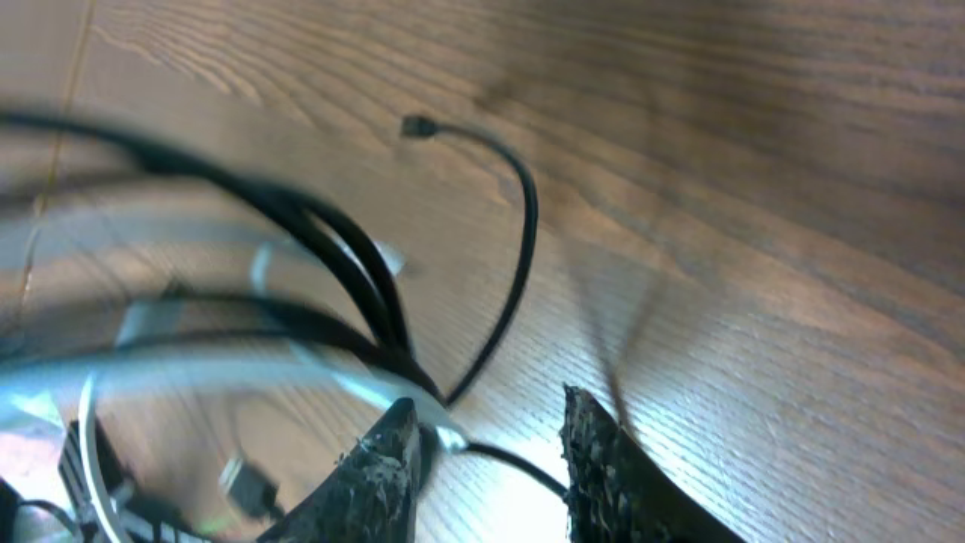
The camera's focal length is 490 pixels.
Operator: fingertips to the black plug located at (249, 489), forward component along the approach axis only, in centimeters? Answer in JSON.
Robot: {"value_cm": 18.0}
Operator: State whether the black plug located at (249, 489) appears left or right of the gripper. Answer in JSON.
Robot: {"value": "left"}
